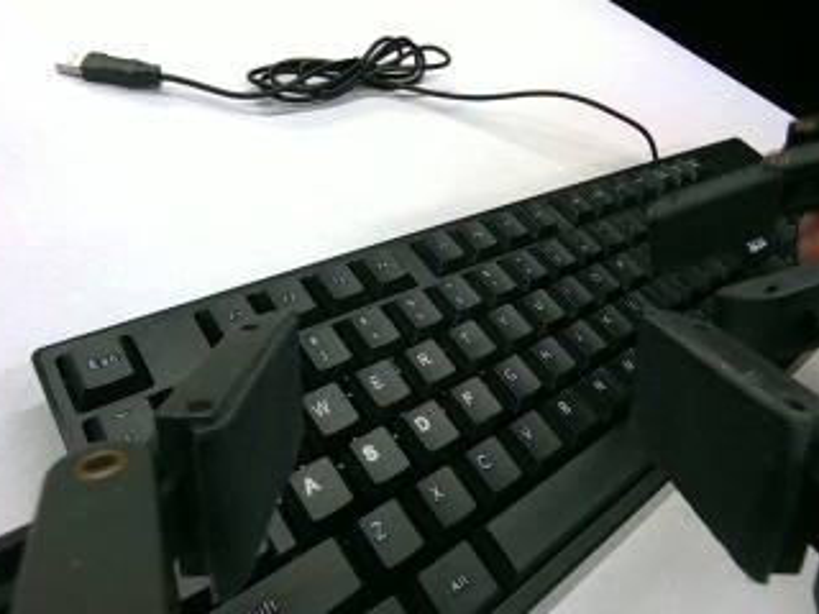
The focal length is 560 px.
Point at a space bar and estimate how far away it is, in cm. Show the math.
Position in the image: (525, 535)
Opposite edges: (548, 482), (583, 526)
Span in pixels = sqrt((583 - 548)**2 + (526 - 482)**2) = 56 px
Actual span ~ 1.6 cm
Depth = focal length * actual span / span in pixels = 560 * 1.6 / 56 = 16.0 cm
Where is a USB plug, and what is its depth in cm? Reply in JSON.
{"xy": [95, 67], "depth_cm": 25.5}
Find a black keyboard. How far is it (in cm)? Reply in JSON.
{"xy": [474, 472], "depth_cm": 16.2}
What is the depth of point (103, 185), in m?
0.216
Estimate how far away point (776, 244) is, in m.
0.303
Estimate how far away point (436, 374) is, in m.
0.179
